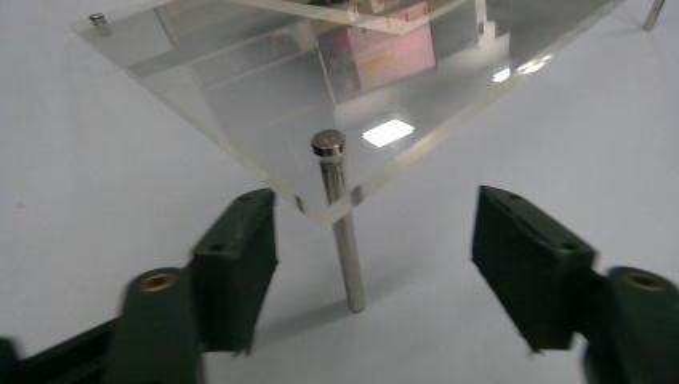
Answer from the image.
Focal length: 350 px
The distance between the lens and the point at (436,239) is 14.0 cm.
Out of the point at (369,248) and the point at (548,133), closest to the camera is the point at (369,248).
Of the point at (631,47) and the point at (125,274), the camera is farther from the point at (631,47).
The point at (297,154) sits 16.3 cm from the camera.
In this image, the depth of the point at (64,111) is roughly 17.9 cm.
